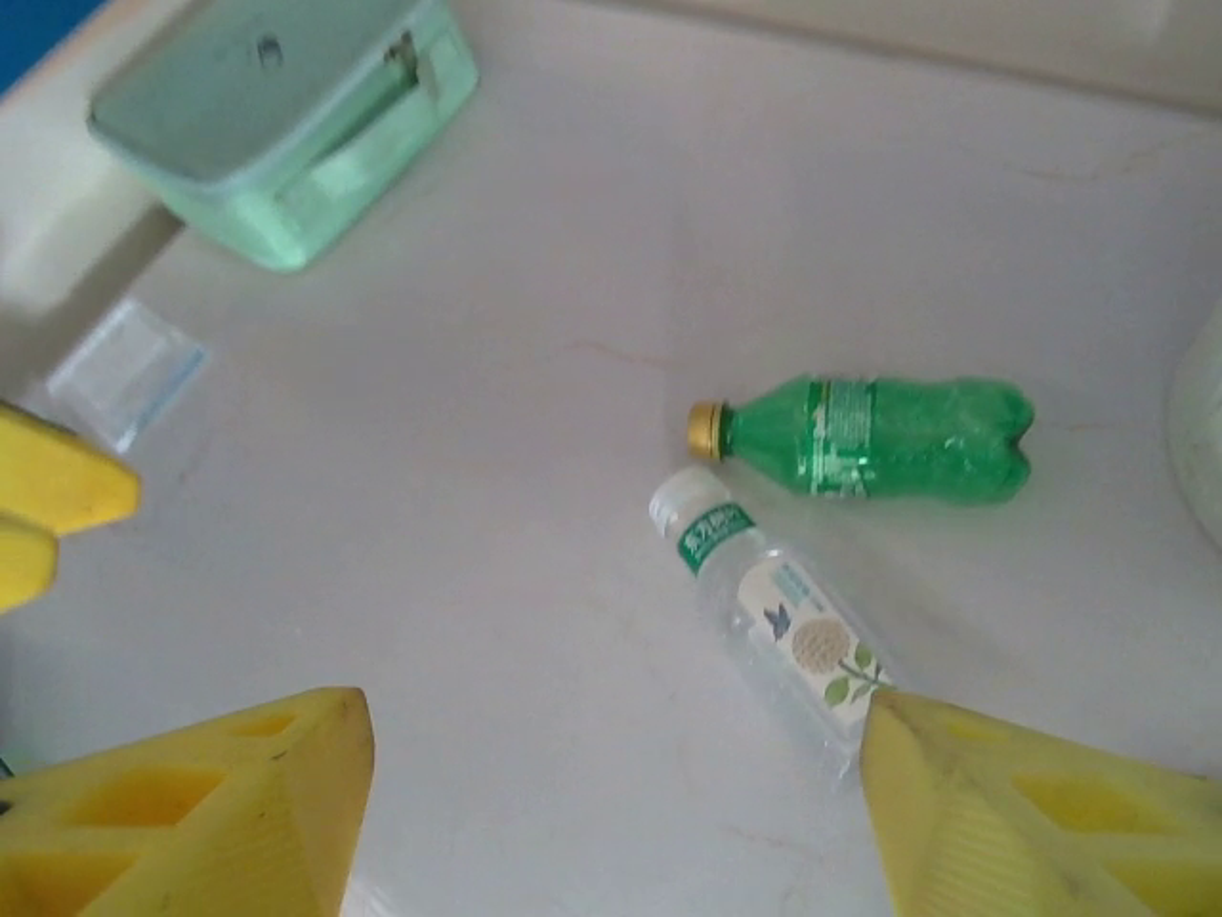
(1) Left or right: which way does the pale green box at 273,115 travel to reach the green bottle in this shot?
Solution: Right
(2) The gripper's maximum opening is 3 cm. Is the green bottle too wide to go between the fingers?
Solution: Yep
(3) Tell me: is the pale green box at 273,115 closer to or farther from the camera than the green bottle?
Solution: Farther
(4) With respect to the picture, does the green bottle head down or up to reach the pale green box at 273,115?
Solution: Up
